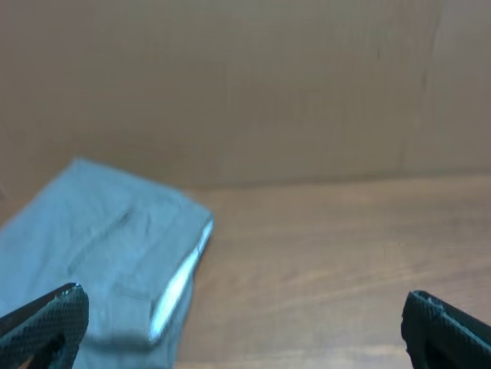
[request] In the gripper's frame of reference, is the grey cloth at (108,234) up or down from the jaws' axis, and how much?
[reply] down by 16.7 cm
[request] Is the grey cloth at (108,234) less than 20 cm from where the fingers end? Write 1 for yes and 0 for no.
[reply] 0
